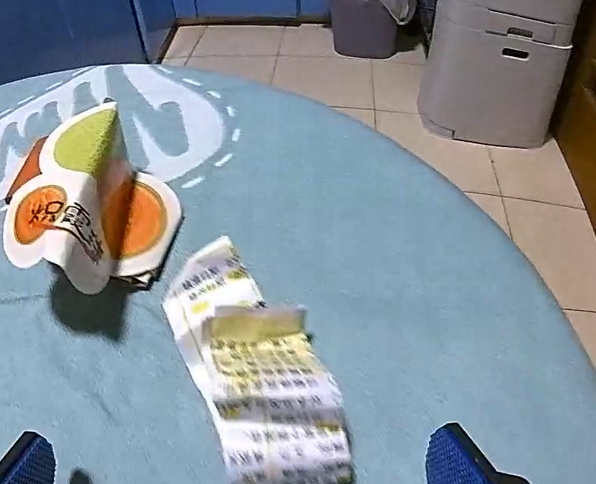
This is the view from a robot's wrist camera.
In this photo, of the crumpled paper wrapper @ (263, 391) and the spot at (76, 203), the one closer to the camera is the crumpled paper wrapper @ (263, 391).
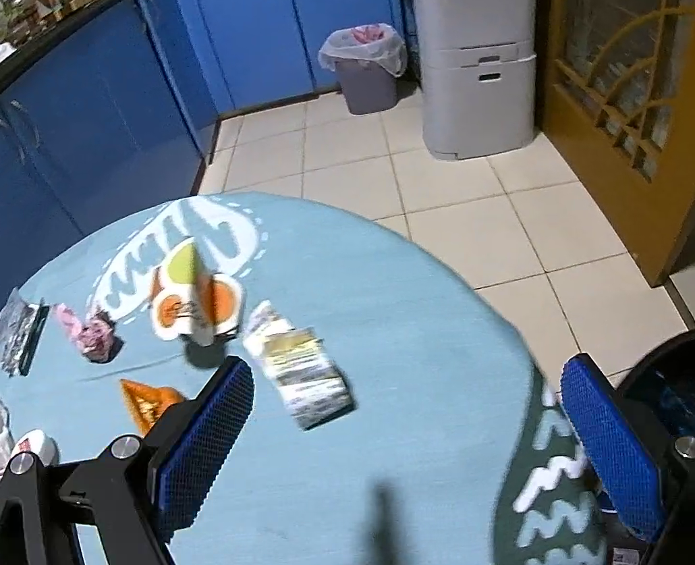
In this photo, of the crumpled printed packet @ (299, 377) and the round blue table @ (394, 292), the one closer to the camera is the crumpled printed packet.
